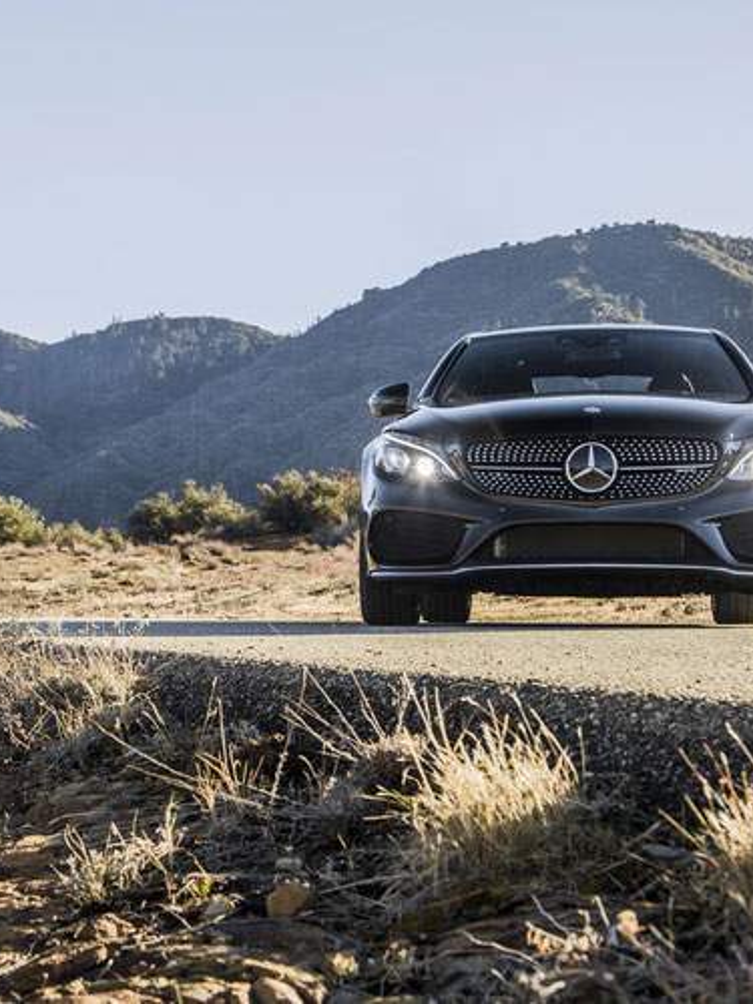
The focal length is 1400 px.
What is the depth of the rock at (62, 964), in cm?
367.6
